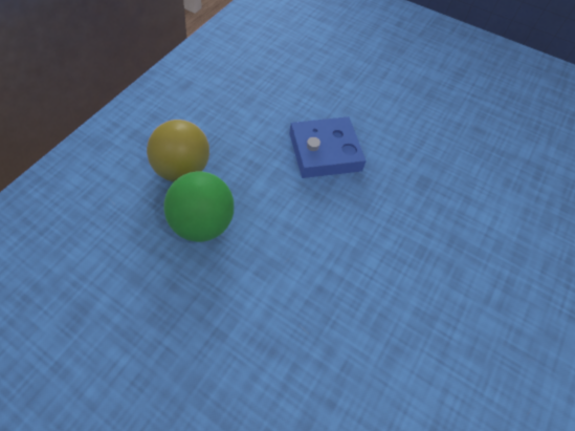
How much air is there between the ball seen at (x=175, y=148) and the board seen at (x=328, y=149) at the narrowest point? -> 0.099 metres
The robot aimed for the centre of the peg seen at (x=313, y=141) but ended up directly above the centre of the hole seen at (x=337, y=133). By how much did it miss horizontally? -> 0.036 metres
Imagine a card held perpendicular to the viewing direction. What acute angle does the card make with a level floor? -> 32°
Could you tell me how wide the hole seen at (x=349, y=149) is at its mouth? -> 0.017 metres
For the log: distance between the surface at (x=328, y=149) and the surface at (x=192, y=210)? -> 0.184 metres
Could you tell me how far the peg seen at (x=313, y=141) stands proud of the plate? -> 0.008 metres
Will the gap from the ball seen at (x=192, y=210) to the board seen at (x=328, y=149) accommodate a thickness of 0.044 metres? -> Yes
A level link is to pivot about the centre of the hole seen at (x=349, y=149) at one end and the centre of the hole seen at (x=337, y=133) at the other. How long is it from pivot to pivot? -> 0.025 metres
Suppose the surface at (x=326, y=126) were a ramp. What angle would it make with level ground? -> 0°
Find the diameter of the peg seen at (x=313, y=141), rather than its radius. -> 0.014 metres
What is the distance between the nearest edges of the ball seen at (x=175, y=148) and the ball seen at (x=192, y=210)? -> 0.008 metres
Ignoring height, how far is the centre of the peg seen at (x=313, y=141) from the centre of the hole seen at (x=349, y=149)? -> 0.041 metres
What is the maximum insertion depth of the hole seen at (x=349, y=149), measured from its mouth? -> 0.004 metres
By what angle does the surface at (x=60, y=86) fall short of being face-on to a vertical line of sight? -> 90°
